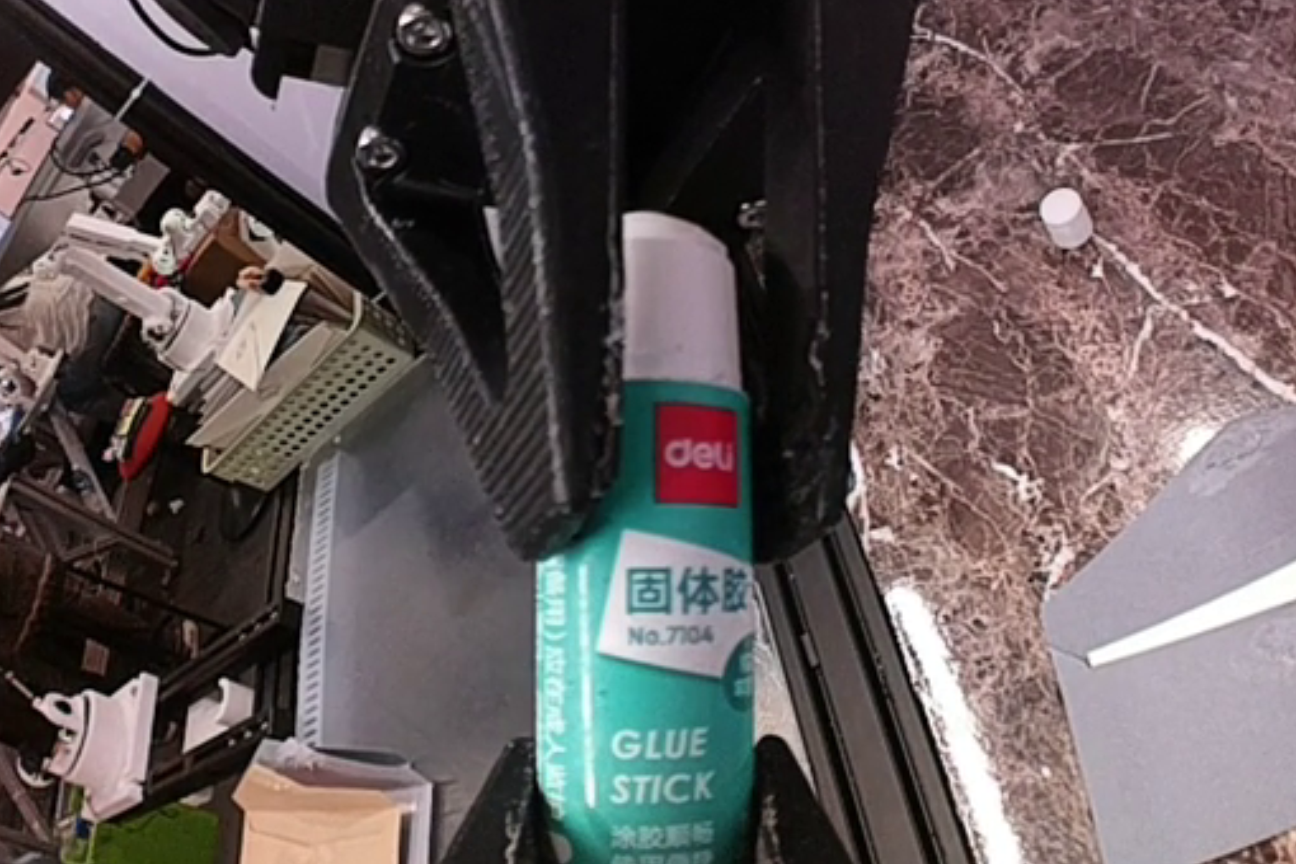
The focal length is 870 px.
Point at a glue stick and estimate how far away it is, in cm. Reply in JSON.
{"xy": [646, 608], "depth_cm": 7.9}
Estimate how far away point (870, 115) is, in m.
0.105
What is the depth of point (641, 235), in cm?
8.7
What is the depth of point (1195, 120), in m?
0.397
